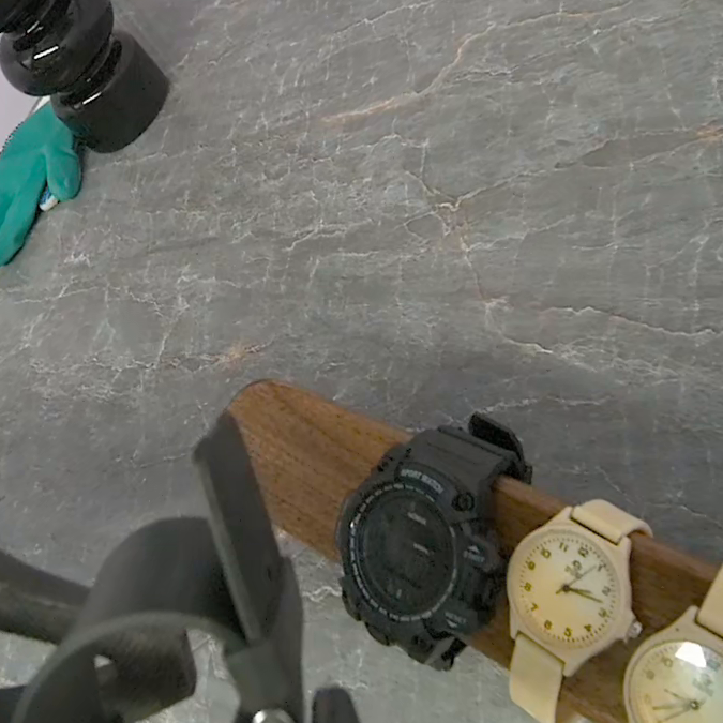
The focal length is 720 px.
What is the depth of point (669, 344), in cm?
30.3
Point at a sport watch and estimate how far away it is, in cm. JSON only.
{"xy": [419, 550], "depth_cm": 21.8}
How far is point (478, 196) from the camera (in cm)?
39.1
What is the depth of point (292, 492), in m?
0.27
